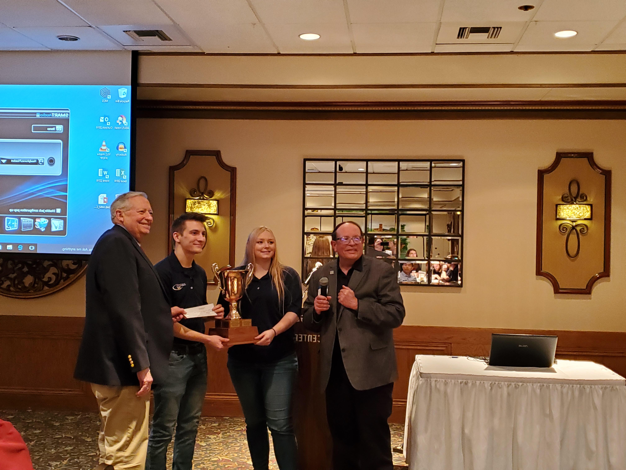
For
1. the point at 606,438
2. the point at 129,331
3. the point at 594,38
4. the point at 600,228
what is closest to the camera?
the point at 129,331

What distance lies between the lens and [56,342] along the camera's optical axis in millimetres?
5441

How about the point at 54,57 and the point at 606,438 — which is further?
the point at 54,57

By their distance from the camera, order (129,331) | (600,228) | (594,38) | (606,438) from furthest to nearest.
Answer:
1. (600,228)
2. (594,38)
3. (606,438)
4. (129,331)

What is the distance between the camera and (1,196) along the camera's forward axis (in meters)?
4.81

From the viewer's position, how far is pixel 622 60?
4.54 meters

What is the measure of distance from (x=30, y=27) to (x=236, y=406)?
3.47 metres

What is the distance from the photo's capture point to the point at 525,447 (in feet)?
11.2

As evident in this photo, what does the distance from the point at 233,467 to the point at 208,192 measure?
2417mm

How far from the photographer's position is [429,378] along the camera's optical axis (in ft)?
11.6

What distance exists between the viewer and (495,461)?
3.45 meters

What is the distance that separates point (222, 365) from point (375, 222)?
1867mm

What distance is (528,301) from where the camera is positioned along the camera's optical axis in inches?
204

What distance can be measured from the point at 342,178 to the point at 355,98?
27.6 inches

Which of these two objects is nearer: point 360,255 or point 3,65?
point 360,255

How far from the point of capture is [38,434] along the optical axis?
4.73 metres

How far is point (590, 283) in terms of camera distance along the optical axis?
5.10 metres

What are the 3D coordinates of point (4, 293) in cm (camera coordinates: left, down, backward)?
(281, 53, -546)

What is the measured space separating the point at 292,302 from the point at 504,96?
2732mm

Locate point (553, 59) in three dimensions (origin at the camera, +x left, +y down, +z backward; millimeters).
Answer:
(-1841, -1339, -4586)

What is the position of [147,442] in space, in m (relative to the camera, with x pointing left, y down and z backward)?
(0.81, 1.01, -2.94)

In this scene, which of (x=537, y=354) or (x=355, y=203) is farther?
(x=355, y=203)

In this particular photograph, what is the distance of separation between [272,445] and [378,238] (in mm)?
1938
